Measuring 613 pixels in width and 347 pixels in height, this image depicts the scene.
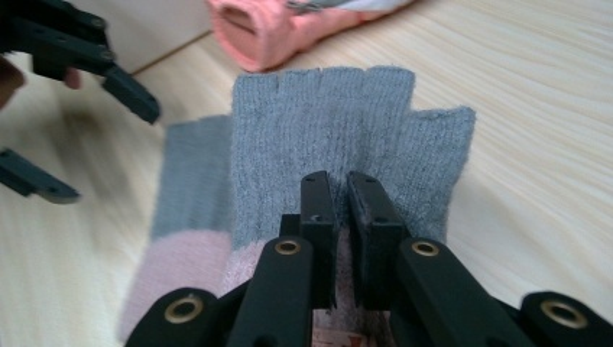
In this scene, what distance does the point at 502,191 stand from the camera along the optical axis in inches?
6.82

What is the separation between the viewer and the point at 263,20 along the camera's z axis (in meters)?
0.220

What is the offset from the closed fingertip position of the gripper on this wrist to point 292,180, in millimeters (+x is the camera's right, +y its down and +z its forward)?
(-14, -6, 11)

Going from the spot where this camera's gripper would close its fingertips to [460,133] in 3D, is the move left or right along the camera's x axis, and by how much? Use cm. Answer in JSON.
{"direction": "right", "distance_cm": 5.1}

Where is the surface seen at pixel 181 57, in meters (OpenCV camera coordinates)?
(-0.115, -0.109, 0.291)

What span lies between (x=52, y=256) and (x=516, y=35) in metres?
0.359

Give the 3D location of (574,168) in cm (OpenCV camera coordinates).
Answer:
(15.1, -0.3, 17.4)

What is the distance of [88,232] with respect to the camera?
201 mm

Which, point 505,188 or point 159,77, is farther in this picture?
point 159,77

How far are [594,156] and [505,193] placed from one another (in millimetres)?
57

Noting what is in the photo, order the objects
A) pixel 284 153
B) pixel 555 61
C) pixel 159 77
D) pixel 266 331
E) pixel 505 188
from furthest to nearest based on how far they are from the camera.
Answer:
1. pixel 159 77
2. pixel 555 61
3. pixel 505 188
4. pixel 284 153
5. pixel 266 331

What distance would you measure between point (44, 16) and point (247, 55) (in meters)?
0.129

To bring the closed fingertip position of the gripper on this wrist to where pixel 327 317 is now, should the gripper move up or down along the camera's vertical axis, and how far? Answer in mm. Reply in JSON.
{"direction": "down", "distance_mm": 30}

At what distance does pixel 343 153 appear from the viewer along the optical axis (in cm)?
11.8

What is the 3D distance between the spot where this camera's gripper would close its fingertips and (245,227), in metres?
0.038

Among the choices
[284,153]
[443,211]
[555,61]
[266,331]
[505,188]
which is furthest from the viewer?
[555,61]

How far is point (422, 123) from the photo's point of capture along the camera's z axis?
0.129m

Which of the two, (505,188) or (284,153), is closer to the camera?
(284,153)

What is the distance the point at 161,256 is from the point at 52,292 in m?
0.068

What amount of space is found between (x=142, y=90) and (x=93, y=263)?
4.47 inches

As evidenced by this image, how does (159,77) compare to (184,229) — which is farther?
(159,77)

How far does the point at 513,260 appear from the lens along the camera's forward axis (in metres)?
0.153

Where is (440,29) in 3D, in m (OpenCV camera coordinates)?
(0.110, -0.118, 0.255)

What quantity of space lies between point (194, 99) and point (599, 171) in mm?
272

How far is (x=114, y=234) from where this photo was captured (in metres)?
0.196

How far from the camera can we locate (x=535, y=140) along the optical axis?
0.187m

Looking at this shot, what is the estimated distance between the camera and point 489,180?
17.8 centimetres
